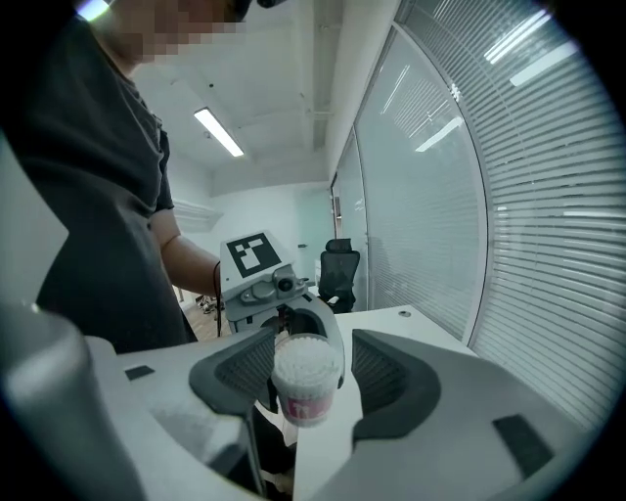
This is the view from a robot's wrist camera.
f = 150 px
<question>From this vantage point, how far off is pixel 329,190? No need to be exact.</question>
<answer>324 centimeters</answer>
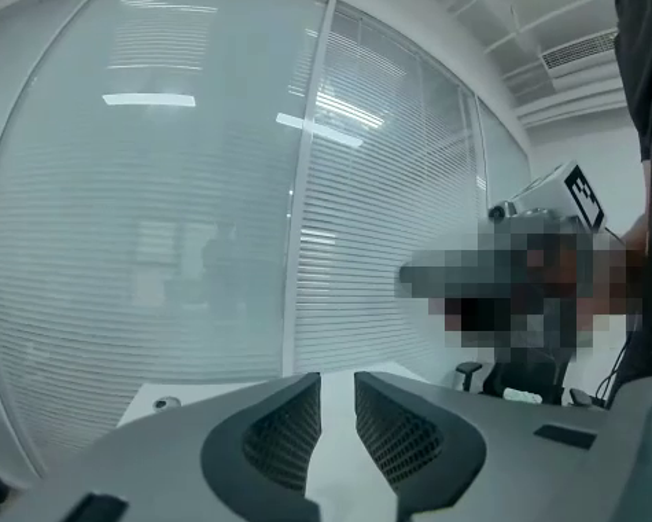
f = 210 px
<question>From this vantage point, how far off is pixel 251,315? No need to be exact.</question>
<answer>52 centimeters</answer>
